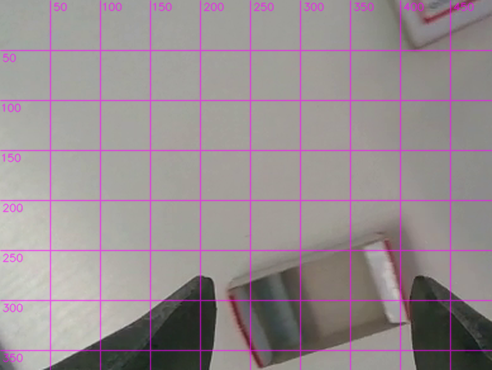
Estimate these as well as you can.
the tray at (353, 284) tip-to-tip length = 6.8 centimeters
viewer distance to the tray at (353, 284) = 22.7 centimeters
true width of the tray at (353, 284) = 4.0 centimeters
